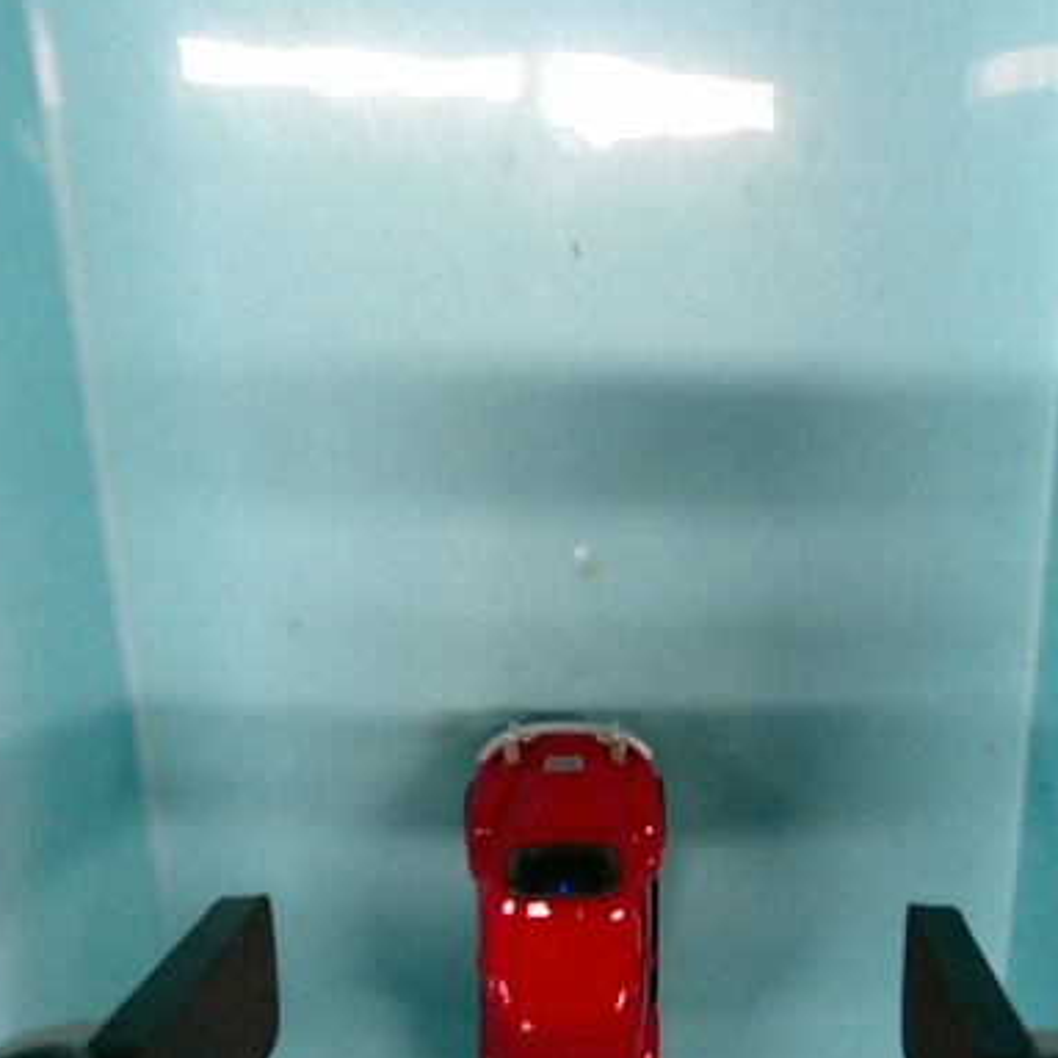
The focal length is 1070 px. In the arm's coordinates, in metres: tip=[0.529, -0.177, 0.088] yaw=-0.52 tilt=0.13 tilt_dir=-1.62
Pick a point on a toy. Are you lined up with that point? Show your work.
Toy: at (562, 794)
Spot straight below the gripper: (596, 695)
Gap right in the image ≈ -0.007 m
Gap up in the image ≈ -0.010 m
Image right, in the arm's axes = (cos(yaw), sin(yaw)) = (cos(-0.52), sin(-0.52)) = (0.868, -0.497)
Image up, in the arm's axes = (-sin(yaw), cos(yaw)) = (0.497, 0.868)
Move = gap right × image right + gap up × image up = -0.007 × (0.868, -0.497) + (-0.010) × (0.497, 0.868) = (-0.011, -0.005) m
New position = tip + move = (0.529, -0.177) + (-0.011, -0.005) = (0.518, -0.182) m
Distance to move = √((-0.011)² + (-0.005)²) = 0.012 m
Lined up (within 0.02 m)? 0.012 < 0.02, so yes
